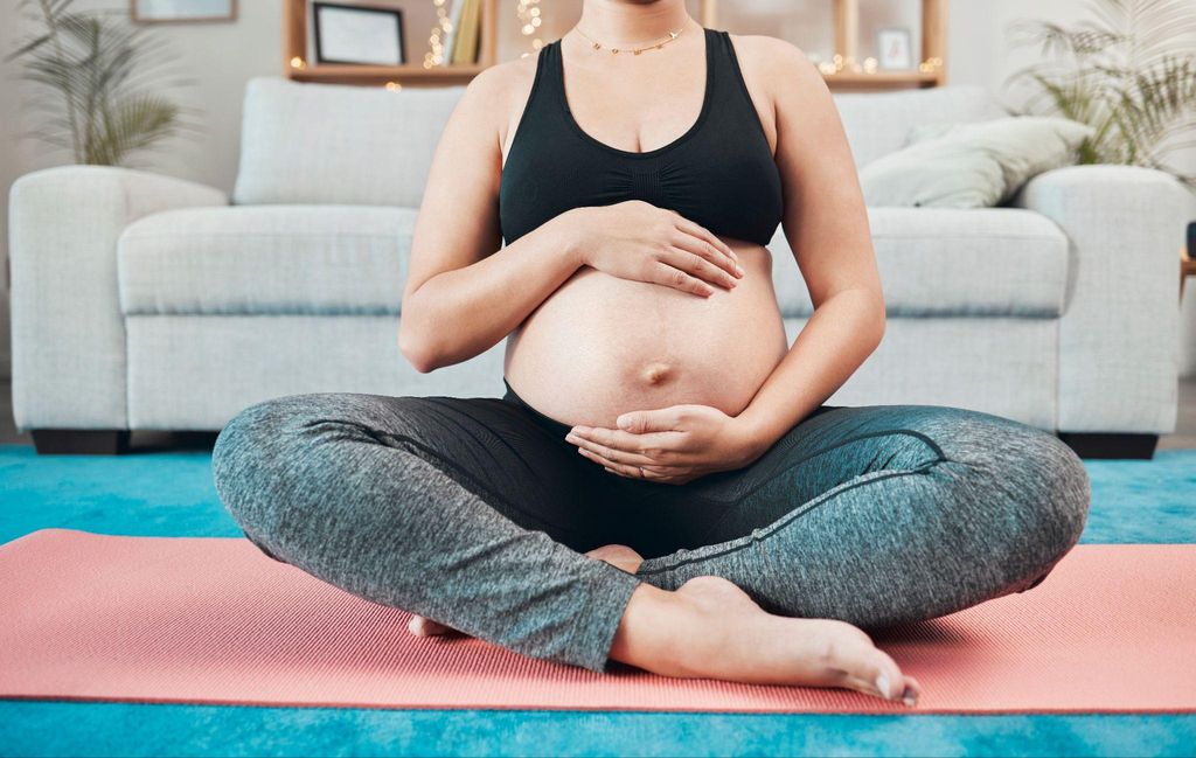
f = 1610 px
1. Between the white throw pillow at [969, 161] and the gold necklace, which is further from where the shot was taken?
white throw pillow
2. Tell me how far into the scene the grey sofa sits, measured from the camera. Measure in m. Digits only.
2.57
3. how long is the grey sofa actually, not in the image
Measure in m. Digits only.
1.85
4. Find the distance between the white throw pillow at [969, 161] and the black sofa foot at [1111, 444]. Measure in m. Digits only.
0.53
5. Length of the black sofa foot at [1111, 444] in m? Digits only.
0.16
